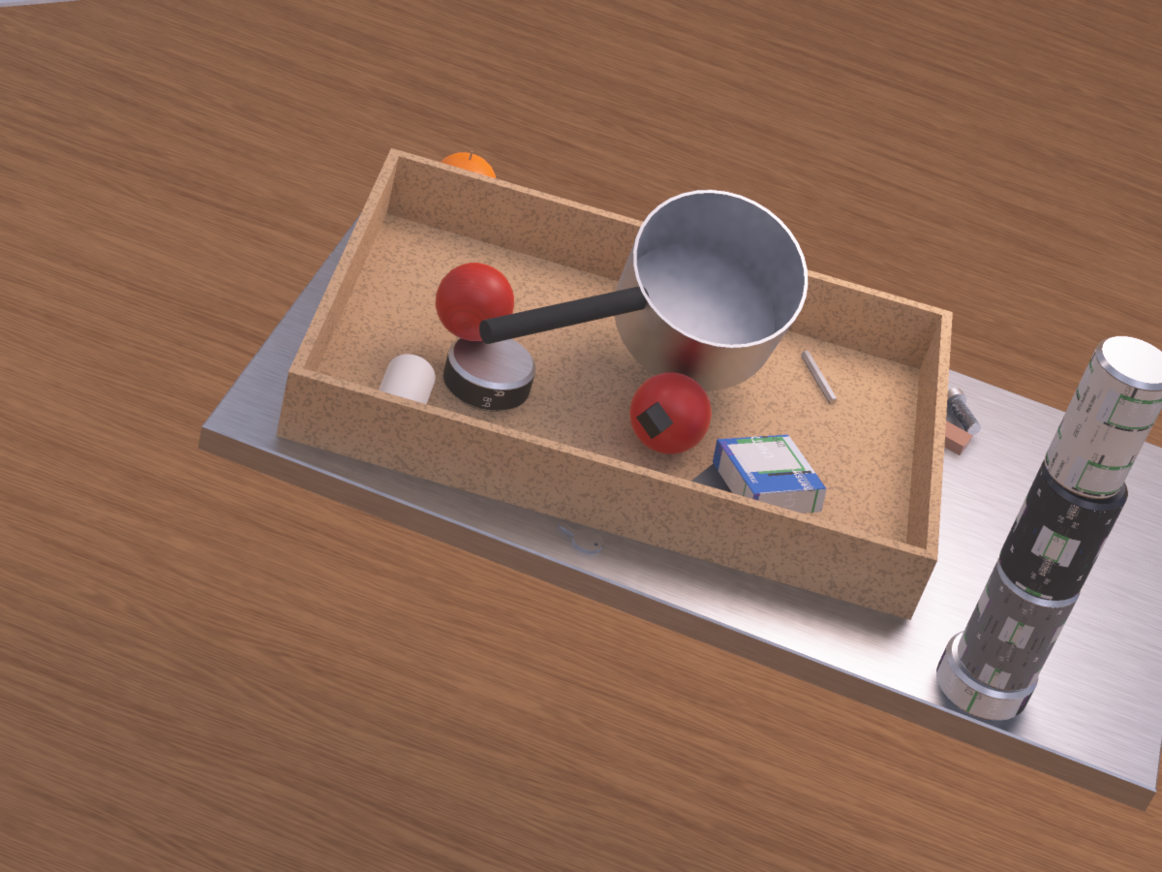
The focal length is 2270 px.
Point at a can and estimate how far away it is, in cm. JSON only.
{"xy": [1011, 634], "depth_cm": 192.4}
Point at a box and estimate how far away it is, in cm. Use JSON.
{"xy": [770, 472], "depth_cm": 207.7}
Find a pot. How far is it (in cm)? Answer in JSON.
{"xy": [697, 287], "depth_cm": 223.0}
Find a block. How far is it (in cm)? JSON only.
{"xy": [655, 420], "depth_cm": 209.1}
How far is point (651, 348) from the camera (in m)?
2.149
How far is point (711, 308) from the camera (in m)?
2.223
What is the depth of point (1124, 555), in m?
2.212
